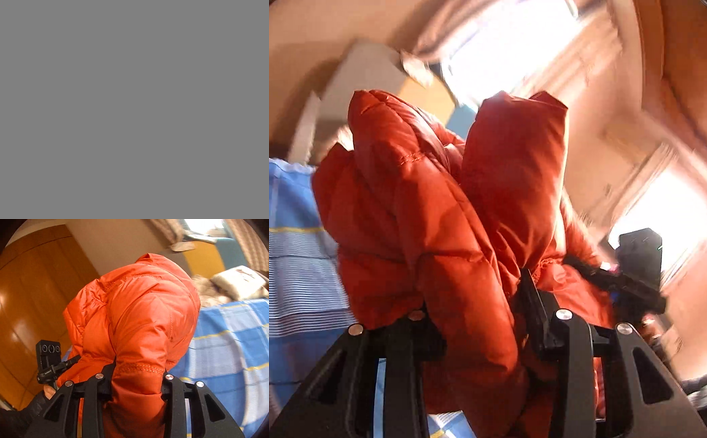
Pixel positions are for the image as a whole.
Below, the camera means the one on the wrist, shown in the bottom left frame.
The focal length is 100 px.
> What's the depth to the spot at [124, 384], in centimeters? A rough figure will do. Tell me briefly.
Along the camera's viewing axis, the spot at [124, 384] is 7 cm out.
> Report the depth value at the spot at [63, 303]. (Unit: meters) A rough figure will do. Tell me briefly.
Looking through the camera, the spot at [63, 303] is about 1.09 m away.
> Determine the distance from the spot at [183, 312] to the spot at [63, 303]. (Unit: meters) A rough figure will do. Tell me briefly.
The distance from the spot at [183, 312] to the spot at [63, 303] is 1.44 m.
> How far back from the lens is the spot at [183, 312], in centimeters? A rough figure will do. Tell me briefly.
In this image, the depth of the spot at [183, 312] is roughly 11 cm.
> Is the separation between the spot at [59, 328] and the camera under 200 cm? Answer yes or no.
yes
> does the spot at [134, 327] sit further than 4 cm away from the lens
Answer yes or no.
yes
